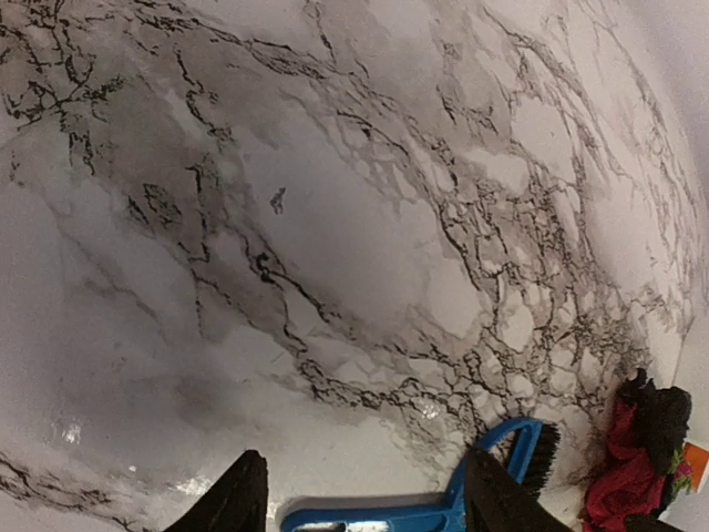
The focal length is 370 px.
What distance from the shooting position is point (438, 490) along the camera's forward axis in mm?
148

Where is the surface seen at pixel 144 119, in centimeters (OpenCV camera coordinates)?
(-6.3, -4.5, 8.9)

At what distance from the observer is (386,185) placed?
4.98 inches

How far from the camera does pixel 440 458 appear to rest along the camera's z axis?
14.7 cm

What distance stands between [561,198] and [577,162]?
0.104ft

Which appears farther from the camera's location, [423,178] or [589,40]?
[589,40]

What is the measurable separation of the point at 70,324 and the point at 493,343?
0.159 m

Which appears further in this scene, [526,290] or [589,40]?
[589,40]

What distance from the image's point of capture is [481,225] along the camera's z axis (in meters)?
0.148

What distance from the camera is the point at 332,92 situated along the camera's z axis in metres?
0.115

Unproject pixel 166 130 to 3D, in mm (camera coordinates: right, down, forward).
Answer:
(-56, -41, 93)

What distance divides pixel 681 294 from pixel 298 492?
16.50 inches

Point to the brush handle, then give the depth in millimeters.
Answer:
(388, 515), 132 millimeters

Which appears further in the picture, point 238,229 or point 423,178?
point 423,178

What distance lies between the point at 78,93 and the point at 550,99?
0.689 feet

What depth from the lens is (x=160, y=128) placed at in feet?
0.302

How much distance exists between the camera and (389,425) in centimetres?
13.3

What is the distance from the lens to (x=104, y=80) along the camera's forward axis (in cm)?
8.2
